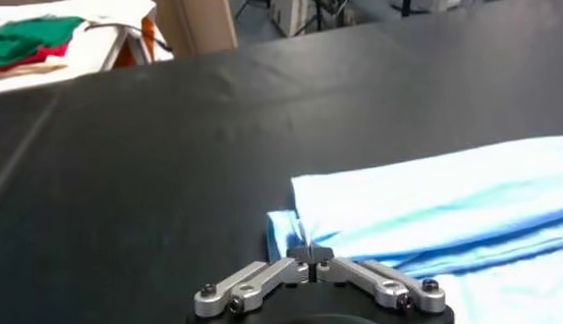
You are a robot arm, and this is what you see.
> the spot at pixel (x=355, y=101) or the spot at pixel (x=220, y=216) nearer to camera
the spot at pixel (x=220, y=216)
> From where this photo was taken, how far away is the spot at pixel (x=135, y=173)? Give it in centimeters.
about 35.7 cm
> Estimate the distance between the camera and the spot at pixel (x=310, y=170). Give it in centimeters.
about 32.8 cm
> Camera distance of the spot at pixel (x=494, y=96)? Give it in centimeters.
about 37.9 cm
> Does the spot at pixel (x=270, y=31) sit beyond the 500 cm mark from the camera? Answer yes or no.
no
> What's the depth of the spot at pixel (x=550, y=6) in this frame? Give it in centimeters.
about 54.4 cm
